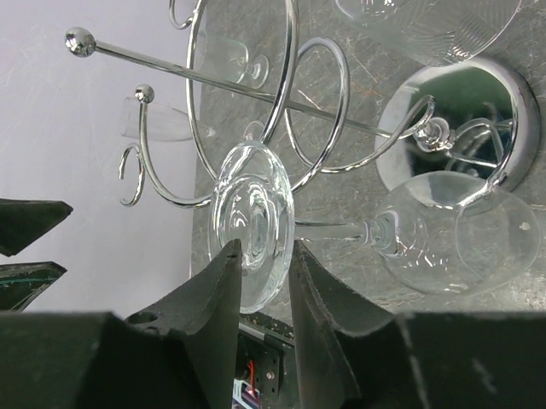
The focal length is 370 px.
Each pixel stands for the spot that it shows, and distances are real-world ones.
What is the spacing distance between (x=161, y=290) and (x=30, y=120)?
435 mm

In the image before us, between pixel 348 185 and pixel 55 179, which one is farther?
pixel 55 179

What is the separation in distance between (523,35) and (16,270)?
418mm

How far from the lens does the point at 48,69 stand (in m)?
0.707

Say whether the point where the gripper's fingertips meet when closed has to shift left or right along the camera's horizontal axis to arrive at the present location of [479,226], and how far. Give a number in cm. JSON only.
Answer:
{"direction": "right", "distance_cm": 17.5}

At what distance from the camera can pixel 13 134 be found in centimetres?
67.1

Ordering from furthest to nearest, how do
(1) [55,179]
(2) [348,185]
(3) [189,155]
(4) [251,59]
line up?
1. (3) [189,155]
2. (1) [55,179]
3. (4) [251,59]
4. (2) [348,185]

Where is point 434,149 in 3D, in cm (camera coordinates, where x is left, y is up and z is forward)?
(-15.0, 5.1, 34.4)

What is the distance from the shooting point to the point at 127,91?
795mm

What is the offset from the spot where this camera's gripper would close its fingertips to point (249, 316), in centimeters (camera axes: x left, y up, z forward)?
(3.5, -16.5, 45.1)

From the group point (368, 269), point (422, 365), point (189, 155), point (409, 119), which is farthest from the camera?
point (189, 155)

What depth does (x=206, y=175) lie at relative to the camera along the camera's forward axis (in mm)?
763

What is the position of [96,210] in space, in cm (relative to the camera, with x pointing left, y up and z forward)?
(36.3, -1.3, 75.3)

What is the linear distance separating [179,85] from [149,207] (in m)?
0.296

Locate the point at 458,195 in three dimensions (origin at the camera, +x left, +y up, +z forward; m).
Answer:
(-0.160, 0.008, 0.319)

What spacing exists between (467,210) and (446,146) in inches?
2.47

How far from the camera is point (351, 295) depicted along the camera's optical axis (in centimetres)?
9.0

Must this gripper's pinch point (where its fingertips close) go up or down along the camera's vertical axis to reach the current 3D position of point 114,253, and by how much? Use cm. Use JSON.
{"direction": "down", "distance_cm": 8.6}

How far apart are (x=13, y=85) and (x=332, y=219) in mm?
643

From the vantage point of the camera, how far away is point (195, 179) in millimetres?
806

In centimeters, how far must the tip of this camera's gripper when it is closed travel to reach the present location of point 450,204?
23.5

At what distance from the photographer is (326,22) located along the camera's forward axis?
0.491m

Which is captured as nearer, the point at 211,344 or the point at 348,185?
the point at 211,344

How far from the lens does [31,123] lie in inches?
27.10

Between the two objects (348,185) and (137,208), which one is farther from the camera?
(137,208)

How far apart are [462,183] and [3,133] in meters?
0.750

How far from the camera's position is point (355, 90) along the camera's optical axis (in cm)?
44.0
